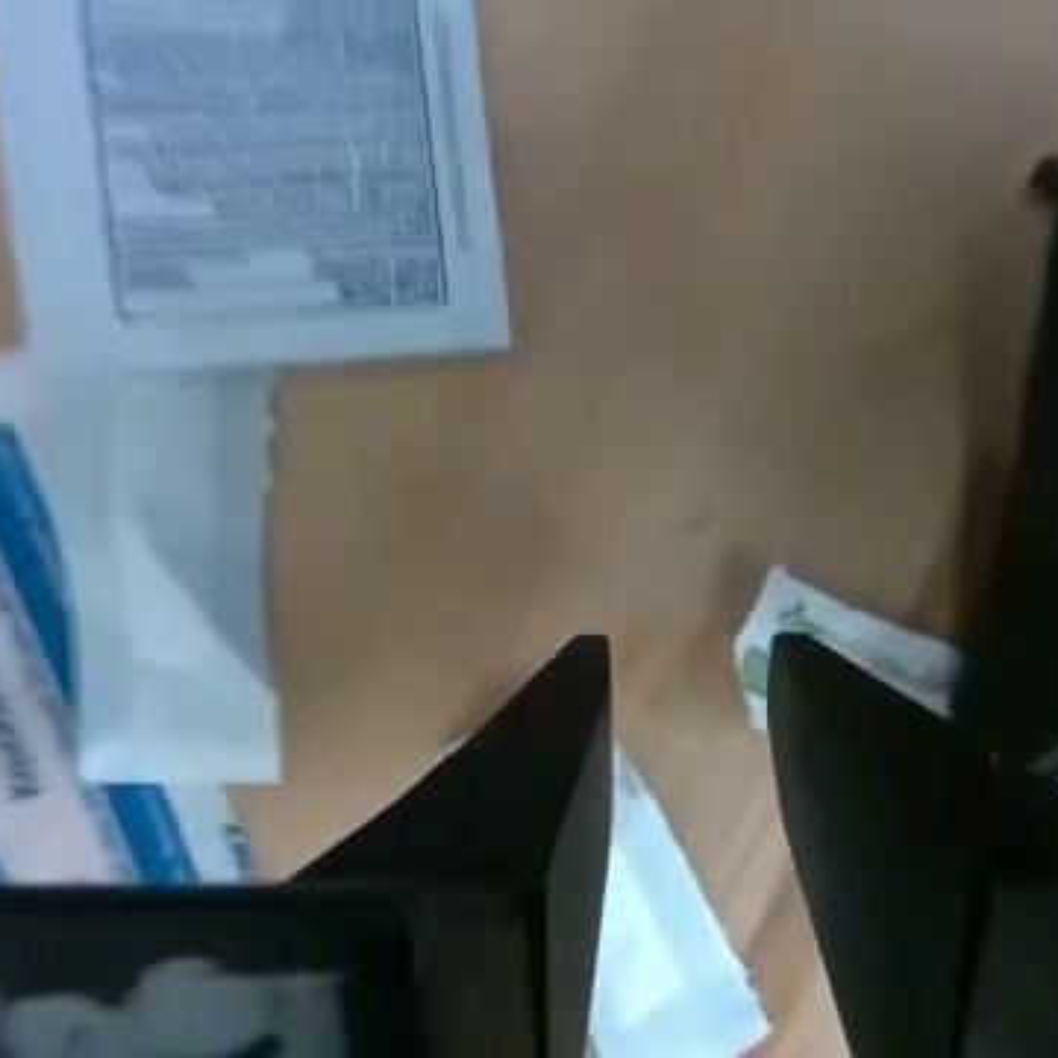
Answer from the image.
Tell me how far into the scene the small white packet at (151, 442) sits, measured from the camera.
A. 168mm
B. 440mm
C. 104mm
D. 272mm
C. 104mm

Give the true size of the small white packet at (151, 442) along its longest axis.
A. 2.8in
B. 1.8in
B. 1.8in

